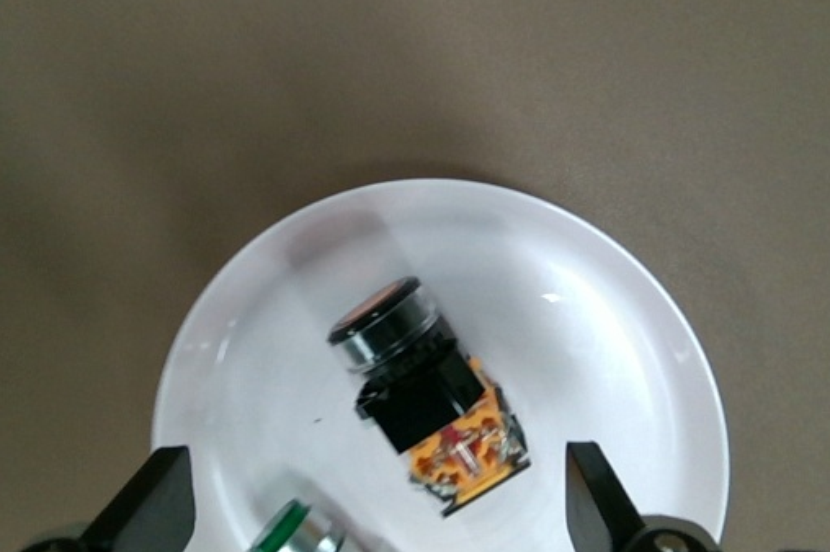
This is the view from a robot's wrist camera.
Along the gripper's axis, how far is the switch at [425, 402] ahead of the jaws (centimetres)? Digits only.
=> 2.5
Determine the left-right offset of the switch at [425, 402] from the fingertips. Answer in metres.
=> right by 0.013
